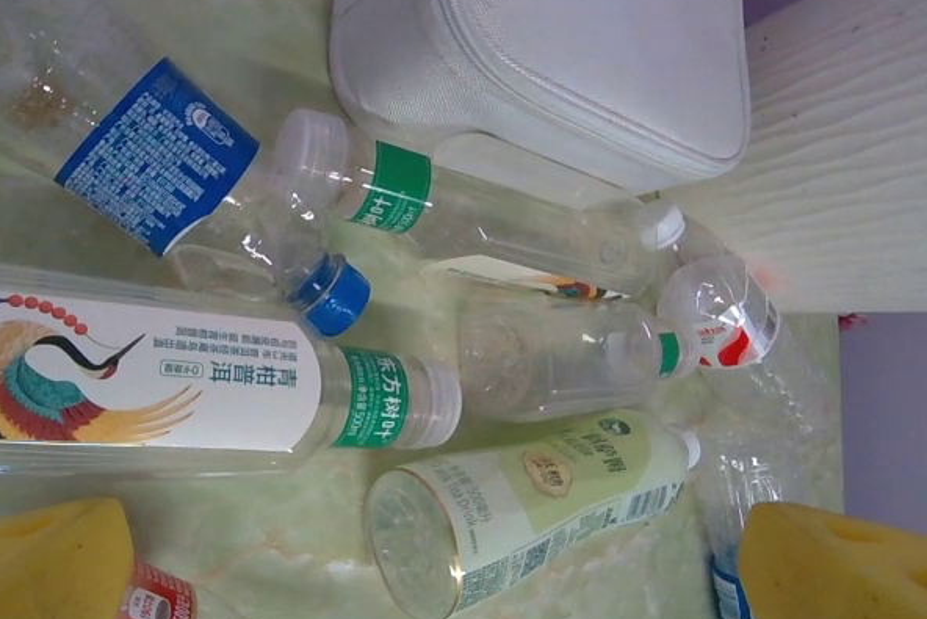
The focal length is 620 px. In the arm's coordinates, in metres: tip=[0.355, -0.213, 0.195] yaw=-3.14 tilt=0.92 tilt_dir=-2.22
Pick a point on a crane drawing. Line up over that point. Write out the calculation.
Crane drawing: pixel (47, 381)
Spot straight below the gripper: (198, 449)
Error right in the picture ≈ -0.042 m
Error up in the picture ≈ 0.019 m
Picture right, in the arm's axes = (cos(yaw), sin(yaw)) = (cos(-3.14), sin(-3.14)) = (-1.000, -0.002)
Picture up, in the arm's axes = (-sin(yaw), cos(yaw)) = (0.002, -1.000)
Move = error right × picture right + error up × picture up = -0.042 × (-1.000, -0.002) + 0.019 × (0.002, -1.000) = (0.042, -0.019) m
Goal = tip + move = (0.355, -0.213) + (0.042, -0.019) = (0.397, -0.232) m
Distance to move = √(0.042² + (-0.019)²) = 0.046 m
Lined up before the move (within 0.02 m)? 0.046 ≥ 0.02, so no
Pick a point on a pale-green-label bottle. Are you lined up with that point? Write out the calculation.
Pale-green-label bottle: pixel (536, 514)
Spot straight below the gripper: (198, 449)
Error right in the picture ≈ 0.146 m
Error up in the picture ≈ -0.031 m
Picture right, in the arm's axes = (cos(yaw), sin(yaw)) = (cos(-3.14), sin(-3.14)) = (-1.000, -0.002)
Picture up, in the arm's axes = (-sin(yaw), cos(yaw)) = (0.002, -1.000)
Move = error right × picture right + error up × picture up = 0.146 × (-1.000, -0.002) + (-0.031) × (0.002, -1.000) = (-0.146, 0.031) m
Goal = tip + move = (0.355, -0.213) + (-0.146, 0.031) = (0.209, -0.182) m
Distance to move = √((-0.146)² + 0.031²) = 0.149 m
Lined up (within 0.02 m)? 0.149 ≥ 0.02, so no
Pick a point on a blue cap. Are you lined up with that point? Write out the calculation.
Blue cap: pixel (339, 300)
Spot straight below the gripper: (198, 449)
Error right in the picture ≈ 0.057 m
Error up in the picture ≈ 0.056 m
Picture right, in the arm's axes = (cos(yaw), sin(yaw)) = (cos(-3.14), sin(-3.14)) = (-1.000, -0.002)
Picture up, in the arm's axes = (-sin(yaw), cos(yaw)) = (0.002, -1.000)
Move = error right × picture right + error up × picture up = 0.057 × (-1.000, -0.002) + 0.056 × (0.002, -1.000) = (-0.057, -0.056) m
Goal = tip + move = (0.355, -0.213) + (-0.057, -0.056) = (0.298, -0.269) m
Distance to move = √((-0.057)² + (-0.056)²) = 0.080 m
Lined up (within 0.02 m)? 0.080 ≥ 0.02, so no
